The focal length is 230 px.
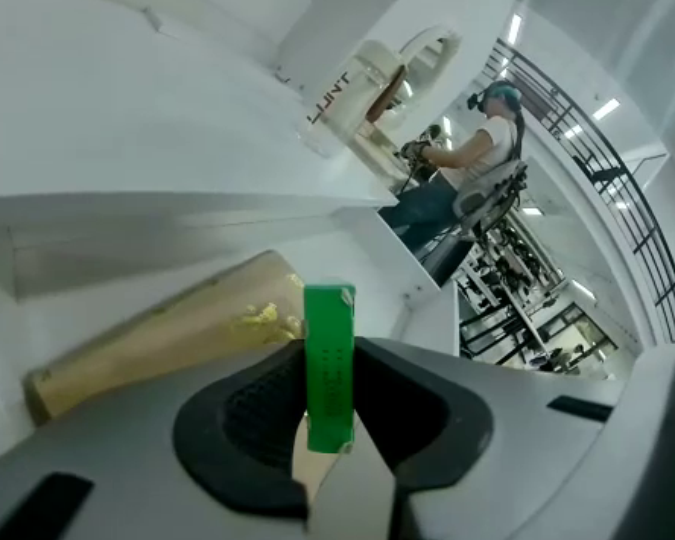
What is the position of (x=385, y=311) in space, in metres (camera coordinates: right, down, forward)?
(0.089, 0.078, 0.430)

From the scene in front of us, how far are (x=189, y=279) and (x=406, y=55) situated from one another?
1355 mm

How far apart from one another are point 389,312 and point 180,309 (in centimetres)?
37.0

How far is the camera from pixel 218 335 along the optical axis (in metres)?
0.15

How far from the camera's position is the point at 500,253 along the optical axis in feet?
13.23

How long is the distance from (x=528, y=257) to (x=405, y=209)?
4.51 meters

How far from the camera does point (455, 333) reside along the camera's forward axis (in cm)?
28.8

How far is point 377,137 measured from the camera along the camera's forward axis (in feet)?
3.98

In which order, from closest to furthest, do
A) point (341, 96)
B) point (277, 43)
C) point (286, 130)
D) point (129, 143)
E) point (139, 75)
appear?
point (129, 143)
point (139, 75)
point (341, 96)
point (286, 130)
point (277, 43)

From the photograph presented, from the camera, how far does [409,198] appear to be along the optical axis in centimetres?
116.8

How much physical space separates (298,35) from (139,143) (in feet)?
2.36

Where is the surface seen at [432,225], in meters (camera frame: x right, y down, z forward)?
(0.531, -0.234, 1.218)

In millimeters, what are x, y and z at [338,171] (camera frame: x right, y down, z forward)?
(2, -133, 292)

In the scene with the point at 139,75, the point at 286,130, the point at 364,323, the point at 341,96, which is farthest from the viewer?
the point at 364,323

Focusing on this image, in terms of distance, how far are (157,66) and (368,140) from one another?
115.6cm

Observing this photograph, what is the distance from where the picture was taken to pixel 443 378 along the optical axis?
7.3 cm

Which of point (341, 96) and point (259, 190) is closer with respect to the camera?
point (259, 190)

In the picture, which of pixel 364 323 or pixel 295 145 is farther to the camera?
pixel 364 323

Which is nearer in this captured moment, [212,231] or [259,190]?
[259,190]

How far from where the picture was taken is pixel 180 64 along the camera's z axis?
0.16 m

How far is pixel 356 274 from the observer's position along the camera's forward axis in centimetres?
43.5

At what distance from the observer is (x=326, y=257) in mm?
396

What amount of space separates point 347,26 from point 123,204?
70.0 centimetres
